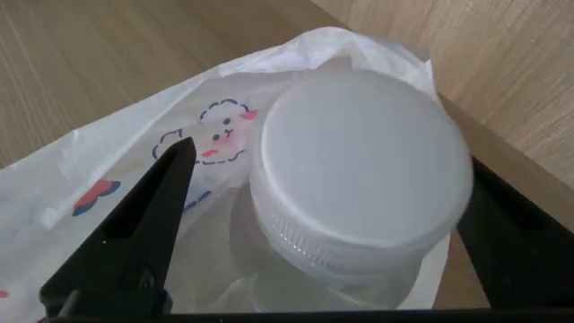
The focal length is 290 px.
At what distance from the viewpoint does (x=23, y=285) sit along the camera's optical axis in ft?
0.507

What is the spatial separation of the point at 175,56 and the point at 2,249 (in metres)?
0.214

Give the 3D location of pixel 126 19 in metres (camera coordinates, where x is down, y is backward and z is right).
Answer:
(-0.159, -0.330, -0.183)

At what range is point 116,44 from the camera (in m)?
0.307

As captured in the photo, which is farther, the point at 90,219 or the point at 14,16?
the point at 14,16

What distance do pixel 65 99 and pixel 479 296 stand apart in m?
0.368

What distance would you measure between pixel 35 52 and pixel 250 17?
0.227m

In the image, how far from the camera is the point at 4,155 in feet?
0.764

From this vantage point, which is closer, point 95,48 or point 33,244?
point 33,244

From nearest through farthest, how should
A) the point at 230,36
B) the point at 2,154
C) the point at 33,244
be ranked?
the point at 33,244
the point at 2,154
the point at 230,36

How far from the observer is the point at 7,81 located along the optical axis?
0.276 meters

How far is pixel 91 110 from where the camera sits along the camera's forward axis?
260 millimetres

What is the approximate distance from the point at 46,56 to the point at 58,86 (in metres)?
0.050

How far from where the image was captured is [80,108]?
0.261 meters

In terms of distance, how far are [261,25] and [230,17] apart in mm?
39

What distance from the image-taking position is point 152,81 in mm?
280

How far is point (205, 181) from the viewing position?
0.202m

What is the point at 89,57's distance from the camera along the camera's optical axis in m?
0.295

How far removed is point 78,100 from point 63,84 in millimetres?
29

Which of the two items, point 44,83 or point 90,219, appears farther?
point 44,83

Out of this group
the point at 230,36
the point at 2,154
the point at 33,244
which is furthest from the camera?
the point at 230,36

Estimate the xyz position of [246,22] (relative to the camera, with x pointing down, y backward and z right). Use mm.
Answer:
(-153, -329, -46)

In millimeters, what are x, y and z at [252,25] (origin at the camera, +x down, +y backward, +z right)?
(-149, -327, -39)
